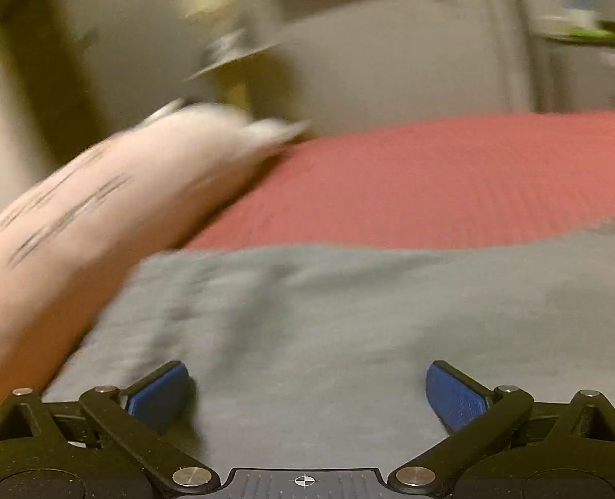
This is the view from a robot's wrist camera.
The 3D distance between the red bedspread at (479, 174) and the pale pillow at (49, 255) comes to 33.4cm.
The vector from the spot at (567, 99) to the spot at (339, 304) has a length of 140.0cm.
Looking through the camera, the pale pillow at (49, 255) is about 22.9cm away.
The red bedspread at (479, 174) appears at a camera distance of 27.4cm.
Along the camera's viewing axis, the spot at (339, 304) is 19.2cm out.
The vector from the spot at (564, 130) to the spot at (479, 366) has a length of 30.9cm.
Between the spot at (297, 65) and the spot at (151, 234), the more distant from the lens is the spot at (297, 65).
From the viewpoint of this photo, the spot at (592, 219) is 18.2cm away.
